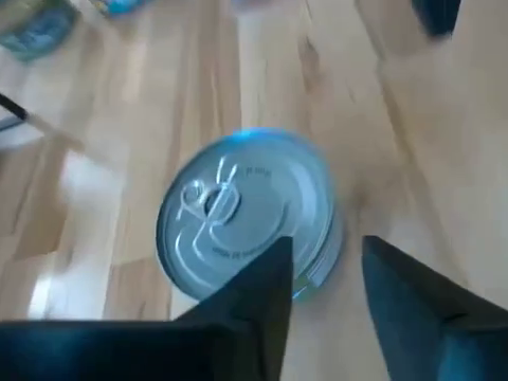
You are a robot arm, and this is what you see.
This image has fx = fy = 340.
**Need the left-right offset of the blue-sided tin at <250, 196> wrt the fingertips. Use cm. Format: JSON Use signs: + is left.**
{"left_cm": 3.3}

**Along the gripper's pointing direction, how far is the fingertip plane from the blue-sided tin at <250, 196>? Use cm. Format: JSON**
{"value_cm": 4.8}

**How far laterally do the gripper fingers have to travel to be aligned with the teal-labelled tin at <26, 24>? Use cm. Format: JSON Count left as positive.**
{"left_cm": 27.4}

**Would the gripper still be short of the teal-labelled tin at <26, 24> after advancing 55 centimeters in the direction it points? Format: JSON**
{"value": false}

